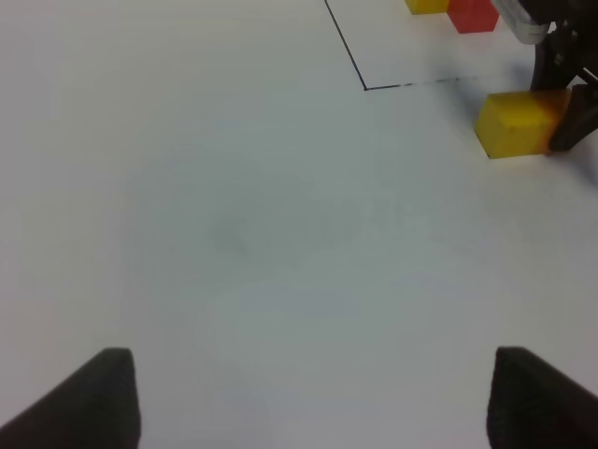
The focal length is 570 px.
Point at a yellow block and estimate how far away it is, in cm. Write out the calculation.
Position in the image: (518, 122)
Endpoints: (520, 92), (526, 154)
Size in the image = sqrt((526 - 520)**2 + (154 - 92)**2) = 62 px
Real size ~ 5.2 cm
Distance from the camera = focal length * real size / size in the image = 570 * 5.2 / 62 = 47.8 cm
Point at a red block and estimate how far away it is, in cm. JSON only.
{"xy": [472, 16], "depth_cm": 57.8}
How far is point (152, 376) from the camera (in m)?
0.36
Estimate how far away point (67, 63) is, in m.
0.54
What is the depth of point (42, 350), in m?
0.37
